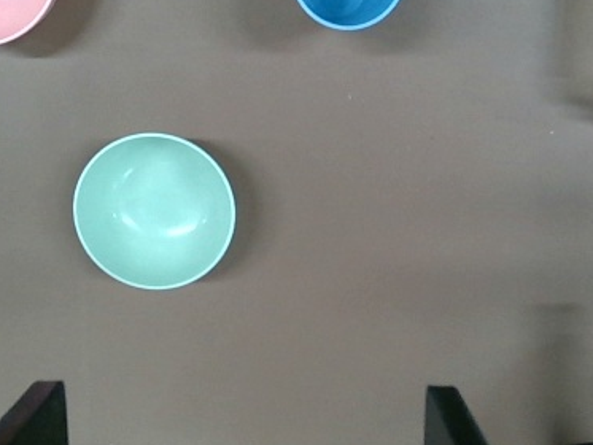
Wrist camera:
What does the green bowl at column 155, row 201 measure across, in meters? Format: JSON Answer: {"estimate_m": 0.134}
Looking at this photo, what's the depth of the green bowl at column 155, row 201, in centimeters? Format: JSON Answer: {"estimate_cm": 56.4}
